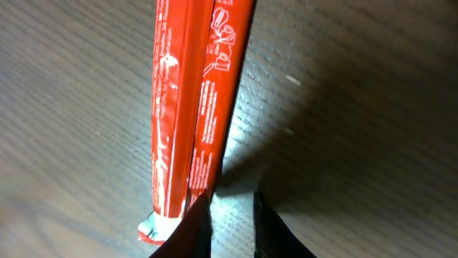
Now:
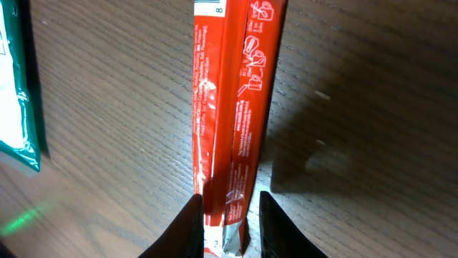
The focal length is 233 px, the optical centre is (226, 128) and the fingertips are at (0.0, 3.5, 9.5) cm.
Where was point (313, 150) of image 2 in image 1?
[280, 138]
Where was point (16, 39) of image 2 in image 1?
out of view
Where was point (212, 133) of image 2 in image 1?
[173, 116]
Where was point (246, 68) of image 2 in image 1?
[213, 45]
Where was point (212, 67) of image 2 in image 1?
[175, 40]
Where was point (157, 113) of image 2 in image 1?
[114, 93]
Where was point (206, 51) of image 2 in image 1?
[169, 22]
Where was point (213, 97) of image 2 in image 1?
[176, 75]
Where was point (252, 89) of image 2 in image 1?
[219, 69]
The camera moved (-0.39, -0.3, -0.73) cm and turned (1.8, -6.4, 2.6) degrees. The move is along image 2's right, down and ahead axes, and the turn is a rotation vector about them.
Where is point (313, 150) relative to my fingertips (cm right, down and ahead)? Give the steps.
Match in image 1: (280, 138)
Lens distortion: small
With the camera's turn undone = (280, 138) rotated by (-1.8, 6.4, -2.6) degrees = (309, 143)
Parallax in y = 143 − 150 = -7 px, too small to triangulate
Depth by eye ≈ 8.8 cm
Right of the camera = (x − centre x) × depth ÷ focal length = (313 − 226) × 8.8 ÷ 233 = 3.3 cm
Down from the camera = (y − centre y) × depth ÷ focal length = (150 − 128) × 8.8 ÷ 233 = 0.8 cm
From the fingertips = (right, down, depth) − fingertips = (3.3, 0.8, 8.8) − (0.0, 3.5, 9.5) = (3.3, -2.7, -0.7) cm
If I closed now, would that point be between the fingertips? no
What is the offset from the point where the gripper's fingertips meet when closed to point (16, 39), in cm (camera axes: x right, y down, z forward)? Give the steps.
Match in image 1: out of view, so can't triangulate
Depth by eye ≈ 12.7 cm
Right of the camera ≈ -11.6 cm
Down from the camera ≈ -4.9 cm
From the fingertips = (right, down, depth) − fingertips = (-11.6, -4.9, 12.7) − (0.0, 3.5, 9.5) = (-11.6, -8.4, 3.2) cm
If I closed now, would that point be between the fingertips? no
